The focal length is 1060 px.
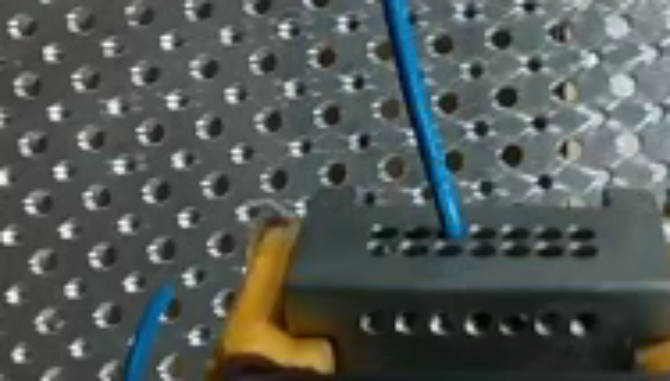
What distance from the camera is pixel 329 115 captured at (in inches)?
14.51

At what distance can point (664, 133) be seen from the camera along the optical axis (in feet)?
1.13

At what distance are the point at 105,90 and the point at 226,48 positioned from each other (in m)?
0.04

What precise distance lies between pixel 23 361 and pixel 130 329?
3.8 cm

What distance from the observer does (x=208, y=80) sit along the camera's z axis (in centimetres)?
37.1

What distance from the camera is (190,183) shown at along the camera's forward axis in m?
0.37

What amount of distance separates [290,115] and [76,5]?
0.08 m

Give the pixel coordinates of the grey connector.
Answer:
(475, 265)

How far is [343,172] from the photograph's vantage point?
36.7 cm

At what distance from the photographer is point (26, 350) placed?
1.251 ft

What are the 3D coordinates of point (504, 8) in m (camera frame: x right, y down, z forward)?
(0.057, -0.061, 0.355)

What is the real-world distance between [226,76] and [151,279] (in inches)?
2.89

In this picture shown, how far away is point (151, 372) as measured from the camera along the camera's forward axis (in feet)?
1.22

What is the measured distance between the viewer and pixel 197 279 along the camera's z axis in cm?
37.3

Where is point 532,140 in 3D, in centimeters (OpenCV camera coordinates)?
(6.6, -1.7, 35.3)
